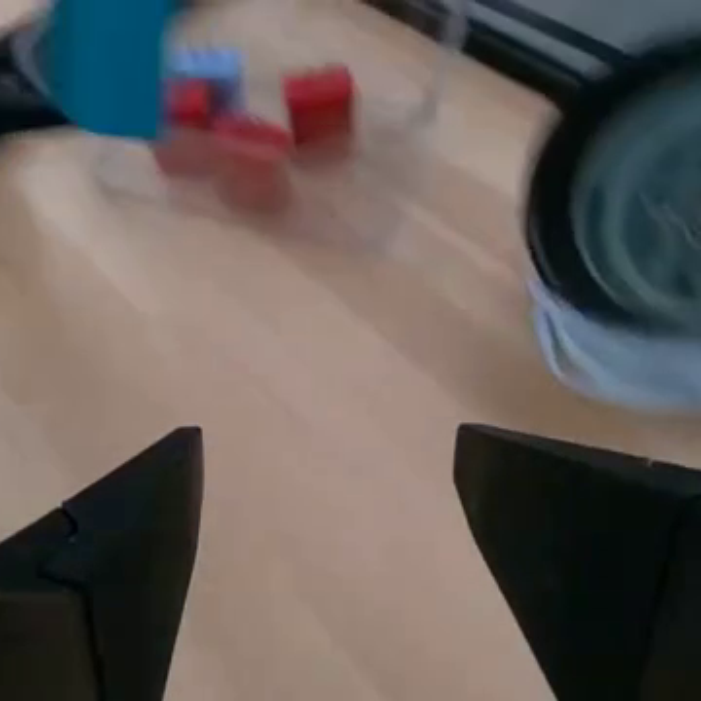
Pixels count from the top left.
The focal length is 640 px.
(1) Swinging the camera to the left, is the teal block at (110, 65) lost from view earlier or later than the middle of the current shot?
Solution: later
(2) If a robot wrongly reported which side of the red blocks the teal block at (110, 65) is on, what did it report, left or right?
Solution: right
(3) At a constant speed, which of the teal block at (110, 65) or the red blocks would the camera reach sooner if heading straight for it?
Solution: the teal block
